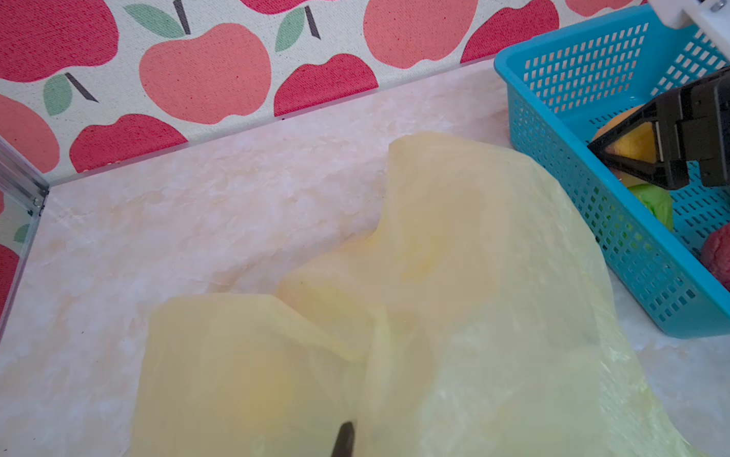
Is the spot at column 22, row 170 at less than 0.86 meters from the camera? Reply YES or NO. YES.
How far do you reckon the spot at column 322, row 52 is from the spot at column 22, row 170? About 498 millimeters.
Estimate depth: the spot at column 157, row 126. About 553 millimeters.
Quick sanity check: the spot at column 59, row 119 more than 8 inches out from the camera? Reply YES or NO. YES.
